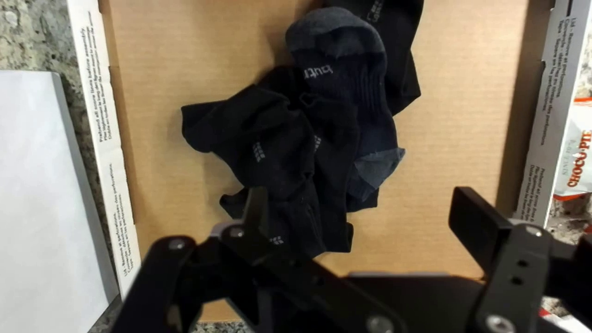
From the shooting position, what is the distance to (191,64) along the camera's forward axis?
297mm

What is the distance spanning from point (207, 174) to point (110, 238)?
0.103 m

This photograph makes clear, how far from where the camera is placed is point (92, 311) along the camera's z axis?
0.312 meters

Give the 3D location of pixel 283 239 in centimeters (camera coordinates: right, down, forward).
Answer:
(-1.3, 6.5, 30.5)

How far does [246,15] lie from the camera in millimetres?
287

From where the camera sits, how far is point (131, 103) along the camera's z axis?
0.304 m

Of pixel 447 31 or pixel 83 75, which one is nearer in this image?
pixel 83 75

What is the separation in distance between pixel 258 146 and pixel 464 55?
20.2 cm

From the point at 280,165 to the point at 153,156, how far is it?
0.422 ft

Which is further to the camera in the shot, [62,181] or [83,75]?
[62,181]

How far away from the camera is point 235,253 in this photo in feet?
0.345

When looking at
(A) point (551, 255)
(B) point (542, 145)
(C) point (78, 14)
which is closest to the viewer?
(A) point (551, 255)

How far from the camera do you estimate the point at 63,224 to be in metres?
0.285

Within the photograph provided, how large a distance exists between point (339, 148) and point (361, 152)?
2.7 cm

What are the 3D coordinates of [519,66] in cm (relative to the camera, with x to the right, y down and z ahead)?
(20.2, -9.2, 31.0)

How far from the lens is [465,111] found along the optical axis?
320 millimetres

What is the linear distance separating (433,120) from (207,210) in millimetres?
235

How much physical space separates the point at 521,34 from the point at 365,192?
0.645 ft

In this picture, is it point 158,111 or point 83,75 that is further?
point 158,111

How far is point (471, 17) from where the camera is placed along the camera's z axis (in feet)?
0.972

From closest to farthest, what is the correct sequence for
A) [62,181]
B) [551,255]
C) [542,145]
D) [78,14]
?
[551,255], [78,14], [62,181], [542,145]

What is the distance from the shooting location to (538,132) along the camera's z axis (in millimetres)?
316

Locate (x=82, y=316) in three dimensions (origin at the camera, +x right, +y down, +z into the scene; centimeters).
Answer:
(-18.9, 13.1, 29.8)
